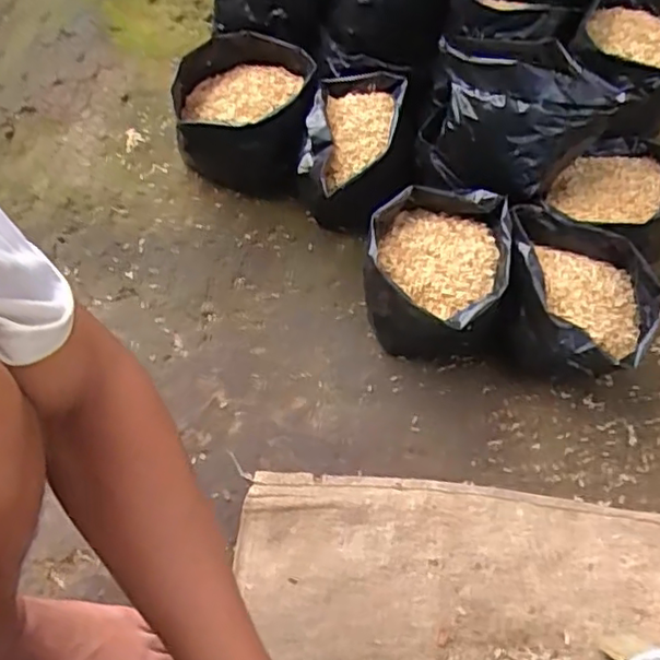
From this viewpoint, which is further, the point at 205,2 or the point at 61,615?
the point at 205,2

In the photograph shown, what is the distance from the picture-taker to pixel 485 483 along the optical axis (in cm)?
67.4

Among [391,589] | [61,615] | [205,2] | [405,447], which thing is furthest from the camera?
[205,2]

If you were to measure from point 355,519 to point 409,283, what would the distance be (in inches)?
9.35

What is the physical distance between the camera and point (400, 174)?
2.518 feet

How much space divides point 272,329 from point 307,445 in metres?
0.152

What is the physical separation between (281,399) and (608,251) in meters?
0.363

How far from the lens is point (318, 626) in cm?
58.7

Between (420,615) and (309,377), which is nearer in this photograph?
(420,615)

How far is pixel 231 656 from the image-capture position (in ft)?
1.327

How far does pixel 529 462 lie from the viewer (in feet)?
2.258

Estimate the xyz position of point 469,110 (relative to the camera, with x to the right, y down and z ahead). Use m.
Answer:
(0.147, -0.232, 0.739)

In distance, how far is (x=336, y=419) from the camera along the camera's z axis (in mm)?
719

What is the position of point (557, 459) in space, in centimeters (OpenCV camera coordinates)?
(22.5, 12.8, 69.1)

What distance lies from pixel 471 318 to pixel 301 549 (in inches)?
10.39

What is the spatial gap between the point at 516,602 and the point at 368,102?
1.812 feet

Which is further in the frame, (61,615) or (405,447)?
(405,447)

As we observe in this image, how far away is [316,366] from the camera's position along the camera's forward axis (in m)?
0.748

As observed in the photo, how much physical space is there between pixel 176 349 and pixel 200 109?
29.3cm

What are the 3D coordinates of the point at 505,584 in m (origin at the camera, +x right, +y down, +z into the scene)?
(0.155, 0.224, 0.617)

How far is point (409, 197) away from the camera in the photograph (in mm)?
725

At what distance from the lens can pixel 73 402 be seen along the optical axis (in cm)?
39.0

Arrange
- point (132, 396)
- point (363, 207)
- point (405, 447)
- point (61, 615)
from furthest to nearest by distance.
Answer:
point (363, 207) → point (405, 447) → point (61, 615) → point (132, 396)
